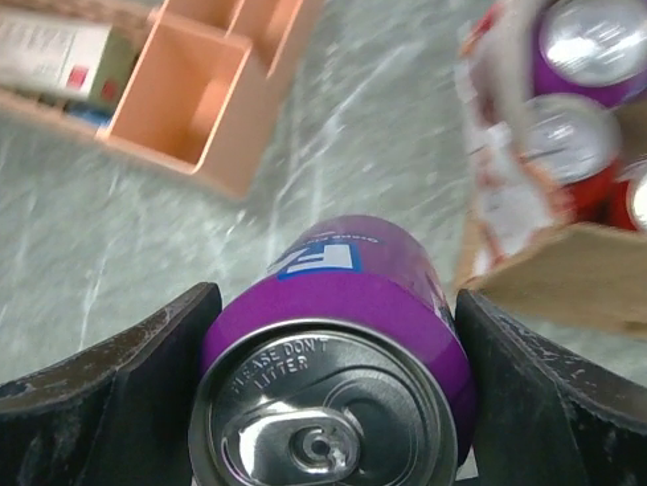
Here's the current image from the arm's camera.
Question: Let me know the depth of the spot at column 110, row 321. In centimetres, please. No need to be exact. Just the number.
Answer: 39

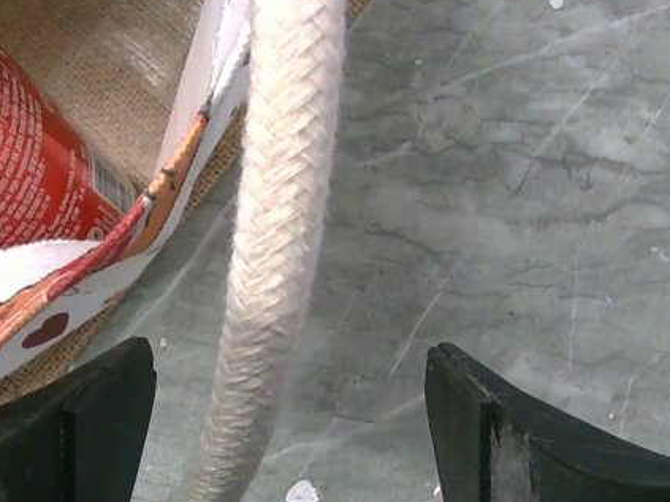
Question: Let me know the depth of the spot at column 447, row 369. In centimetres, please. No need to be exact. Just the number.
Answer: 12

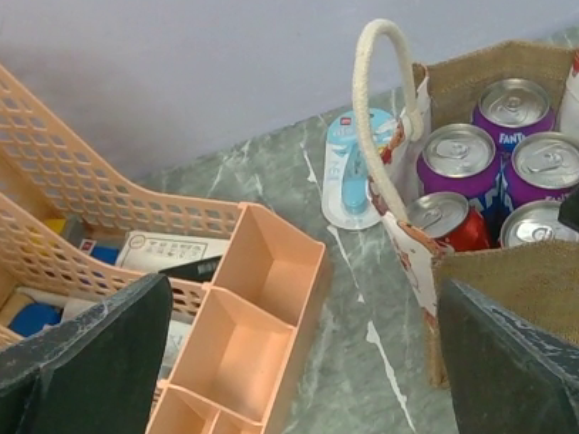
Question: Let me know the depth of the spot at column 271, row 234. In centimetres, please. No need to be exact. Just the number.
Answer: 50

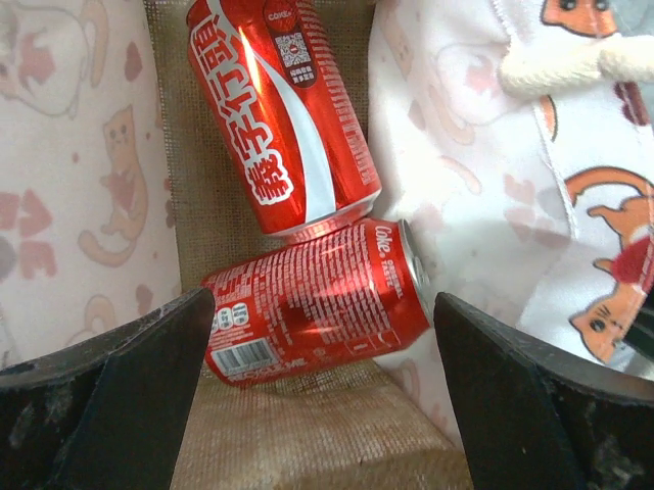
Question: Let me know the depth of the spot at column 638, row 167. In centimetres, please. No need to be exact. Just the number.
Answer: 12

